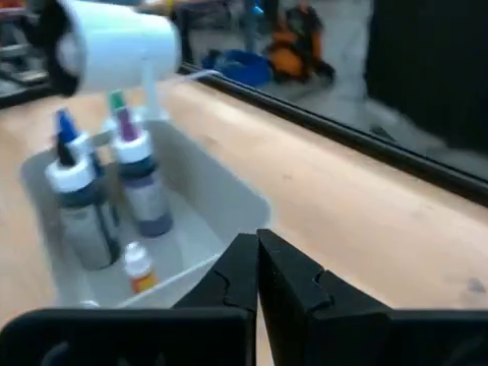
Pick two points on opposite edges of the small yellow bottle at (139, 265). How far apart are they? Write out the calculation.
True span ≈ 1.9 cm
Edge pixels: (126, 271), (151, 261)
Span in pixels = √((151 - 126)² + (271 - 261)²) = 27 px
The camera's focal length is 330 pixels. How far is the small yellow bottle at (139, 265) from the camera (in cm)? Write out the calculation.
Depth = focal length × true span / span in pixels = 330 × 1.9 / 27 = 23.2 cm
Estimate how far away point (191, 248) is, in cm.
28.2
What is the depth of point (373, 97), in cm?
263.7
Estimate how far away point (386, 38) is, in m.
2.389
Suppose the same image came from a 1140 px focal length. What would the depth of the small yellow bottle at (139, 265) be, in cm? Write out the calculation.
Depth = focal length × true span / span in pixels = 1140 × 1.9 / 27 = 80.2 cm
